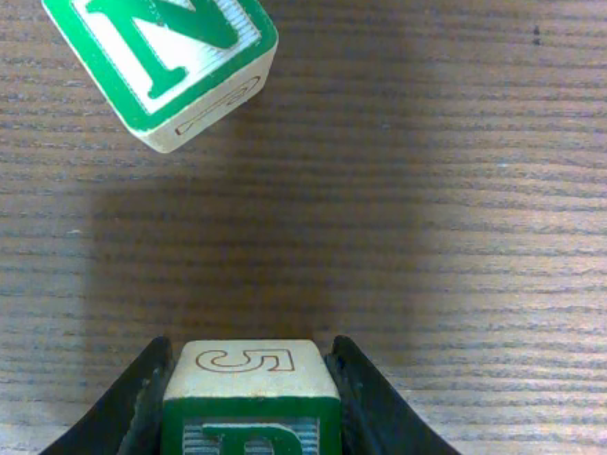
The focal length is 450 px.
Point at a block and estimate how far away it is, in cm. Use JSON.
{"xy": [162, 19], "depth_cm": 7.2}
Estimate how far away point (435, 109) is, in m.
0.105
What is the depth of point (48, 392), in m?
0.102
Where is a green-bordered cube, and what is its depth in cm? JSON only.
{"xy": [250, 399], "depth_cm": 7.2}
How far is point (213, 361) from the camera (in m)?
0.088
